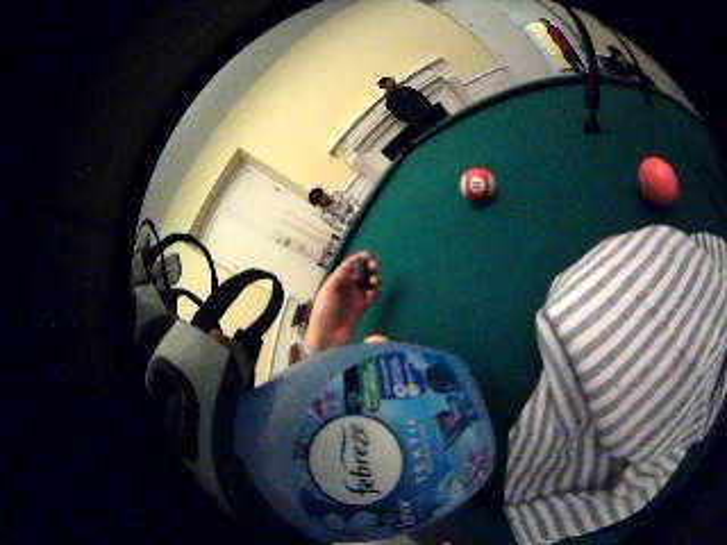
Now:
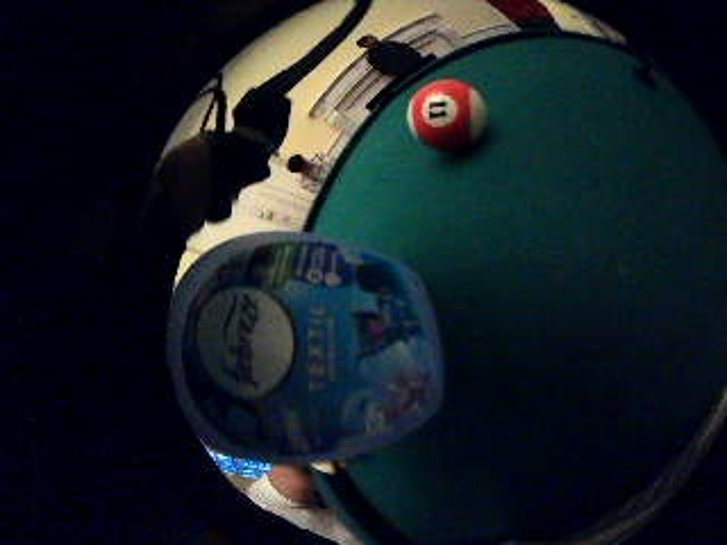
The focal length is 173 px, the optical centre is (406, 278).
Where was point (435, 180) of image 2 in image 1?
[468, 216]
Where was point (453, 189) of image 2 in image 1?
[479, 220]
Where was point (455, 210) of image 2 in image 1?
[481, 228]
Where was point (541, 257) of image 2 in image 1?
[515, 238]
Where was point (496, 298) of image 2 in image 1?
[501, 253]
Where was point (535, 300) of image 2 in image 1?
[514, 250]
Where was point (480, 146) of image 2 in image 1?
[490, 200]
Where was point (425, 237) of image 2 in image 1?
[468, 240]
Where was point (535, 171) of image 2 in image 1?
[512, 210]
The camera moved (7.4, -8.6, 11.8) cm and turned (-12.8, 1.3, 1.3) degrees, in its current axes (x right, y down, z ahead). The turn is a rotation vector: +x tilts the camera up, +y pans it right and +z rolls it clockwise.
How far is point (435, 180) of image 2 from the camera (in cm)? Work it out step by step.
Same point in image 1: (468, 216)
Lens distortion: too large to triangulate
Depth ~ 12.9 cm
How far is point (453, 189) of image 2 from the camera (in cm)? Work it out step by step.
Same point in image 1: (479, 220)
Lens distortion: too large to triangulate
Depth ~ 11.0 cm
